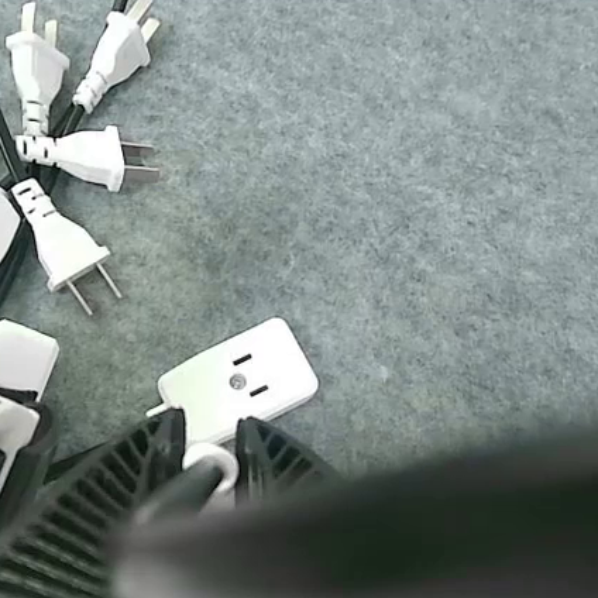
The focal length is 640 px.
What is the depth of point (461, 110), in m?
0.297
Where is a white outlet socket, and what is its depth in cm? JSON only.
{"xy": [237, 380], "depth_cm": 21.8}
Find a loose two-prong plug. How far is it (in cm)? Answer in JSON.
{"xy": [65, 246], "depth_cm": 22.9}
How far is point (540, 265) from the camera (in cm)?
27.5
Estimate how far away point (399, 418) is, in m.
0.242
